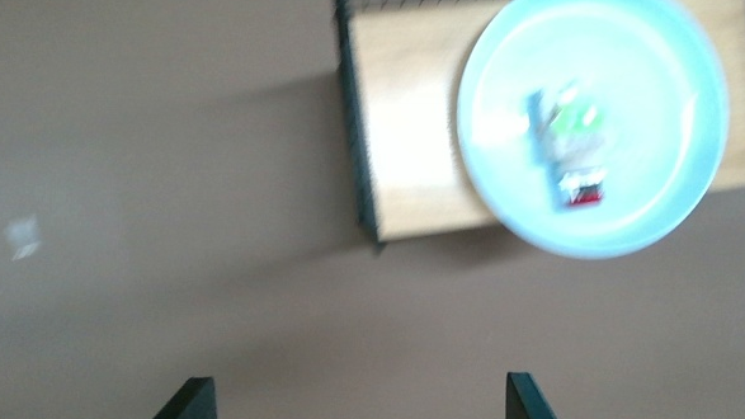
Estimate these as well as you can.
Operator: What is the pale blue plate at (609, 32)'s position relative to the fingertips, in the tool frame?
A: right by 16.0 centimetres, up by 16.3 centimetres, forward by 19.2 centimetres B: left by 16.0 centimetres, up by 16.3 centimetres, forward by 19.2 centimetres C: right by 16.0 centimetres, down by 16.3 centimetres, forward by 19.2 centimetres D: left by 16.0 centimetres, down by 16.3 centimetres, forward by 19.2 centimetres
Robot: A
